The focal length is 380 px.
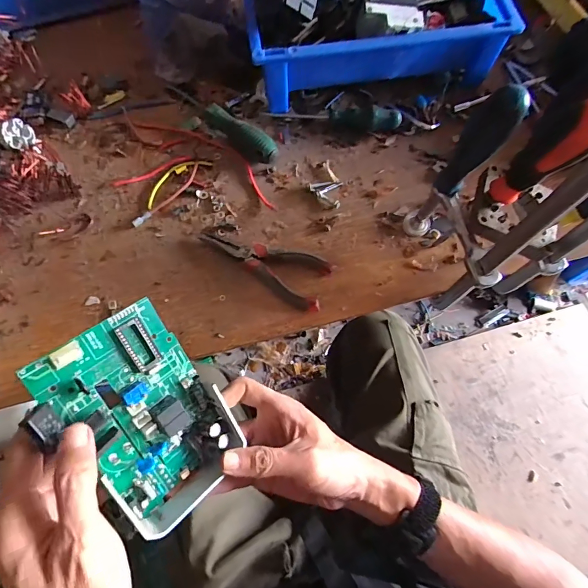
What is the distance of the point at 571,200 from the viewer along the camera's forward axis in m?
0.228

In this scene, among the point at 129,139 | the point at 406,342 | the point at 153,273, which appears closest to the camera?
the point at 153,273

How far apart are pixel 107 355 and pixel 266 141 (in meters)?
0.309

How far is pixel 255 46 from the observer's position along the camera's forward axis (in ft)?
1.379

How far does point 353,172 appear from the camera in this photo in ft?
1.527

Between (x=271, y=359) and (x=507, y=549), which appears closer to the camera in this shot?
(x=507, y=549)

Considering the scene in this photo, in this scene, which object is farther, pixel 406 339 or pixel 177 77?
pixel 406 339

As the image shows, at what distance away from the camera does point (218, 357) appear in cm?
111.6

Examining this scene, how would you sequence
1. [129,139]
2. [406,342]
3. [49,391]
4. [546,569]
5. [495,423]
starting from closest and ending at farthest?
[49,391], [546,569], [129,139], [406,342], [495,423]

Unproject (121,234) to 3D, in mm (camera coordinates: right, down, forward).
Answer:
(-201, -70, 441)

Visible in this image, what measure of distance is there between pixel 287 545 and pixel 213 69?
599 mm

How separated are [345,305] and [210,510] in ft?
0.971

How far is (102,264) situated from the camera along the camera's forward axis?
1.409 ft

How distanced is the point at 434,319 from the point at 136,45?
976 mm

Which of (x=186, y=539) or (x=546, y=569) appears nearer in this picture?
(x=546, y=569)

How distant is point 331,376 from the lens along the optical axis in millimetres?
641

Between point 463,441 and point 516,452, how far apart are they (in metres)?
0.134

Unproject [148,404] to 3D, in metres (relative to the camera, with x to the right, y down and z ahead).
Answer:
(-0.102, 0.078, 0.266)

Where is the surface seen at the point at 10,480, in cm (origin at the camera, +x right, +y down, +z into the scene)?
(-15.5, 10.2, 20.7)

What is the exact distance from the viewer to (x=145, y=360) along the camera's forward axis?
263mm

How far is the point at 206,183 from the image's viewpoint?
459mm

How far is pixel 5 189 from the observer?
43.1 cm

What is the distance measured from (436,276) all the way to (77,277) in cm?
39.9
